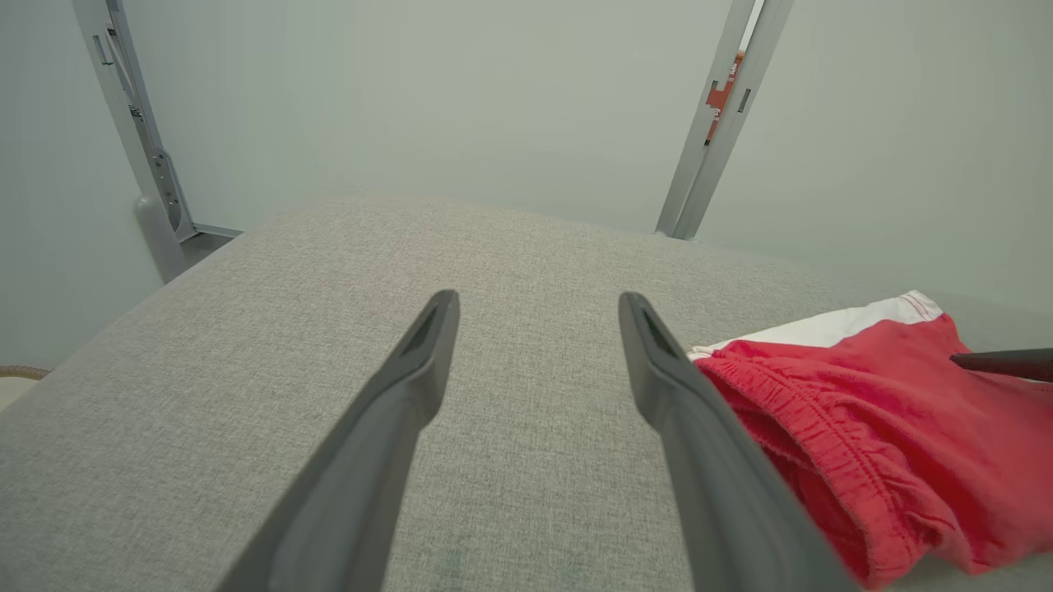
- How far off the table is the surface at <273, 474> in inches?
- 0.0in
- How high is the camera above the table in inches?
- 7.3in
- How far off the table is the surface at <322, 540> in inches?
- 5.0in
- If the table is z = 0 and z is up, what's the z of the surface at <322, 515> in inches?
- 5.0in
